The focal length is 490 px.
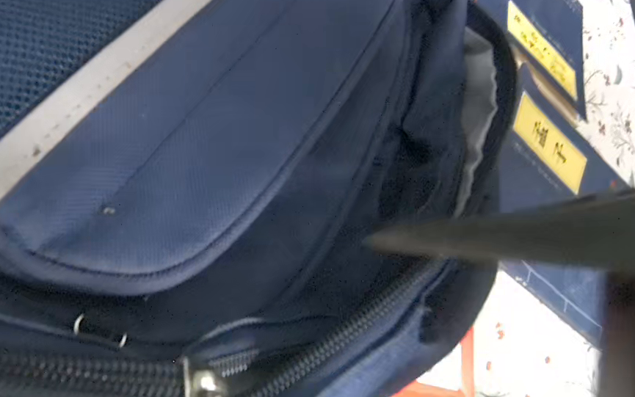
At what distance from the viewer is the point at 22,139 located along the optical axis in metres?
0.100

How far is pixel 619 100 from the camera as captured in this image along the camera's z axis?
0.558m

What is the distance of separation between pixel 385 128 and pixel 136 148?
122mm

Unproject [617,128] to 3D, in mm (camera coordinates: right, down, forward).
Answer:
(276, -64, 546)

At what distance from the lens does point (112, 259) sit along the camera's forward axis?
0.108 meters

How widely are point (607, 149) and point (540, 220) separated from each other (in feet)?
1.527

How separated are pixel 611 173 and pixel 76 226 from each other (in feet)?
1.536

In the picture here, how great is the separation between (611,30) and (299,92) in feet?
1.685

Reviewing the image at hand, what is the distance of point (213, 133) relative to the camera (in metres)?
0.137

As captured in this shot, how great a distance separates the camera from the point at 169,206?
0.121 meters

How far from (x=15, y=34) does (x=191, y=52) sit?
1.92 inches

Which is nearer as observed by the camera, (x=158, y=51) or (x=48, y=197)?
(x=48, y=197)

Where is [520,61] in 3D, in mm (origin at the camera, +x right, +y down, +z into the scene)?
(143, -95, 404)

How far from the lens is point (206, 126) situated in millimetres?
136

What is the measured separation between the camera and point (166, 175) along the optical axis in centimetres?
12.3

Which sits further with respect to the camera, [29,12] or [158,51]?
[158,51]

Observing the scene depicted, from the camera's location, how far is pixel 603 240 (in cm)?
11.0

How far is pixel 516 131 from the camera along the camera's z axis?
393 millimetres

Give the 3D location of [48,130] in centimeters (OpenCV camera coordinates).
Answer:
(-6.2, -1.5, 10.4)

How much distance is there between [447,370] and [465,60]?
157mm
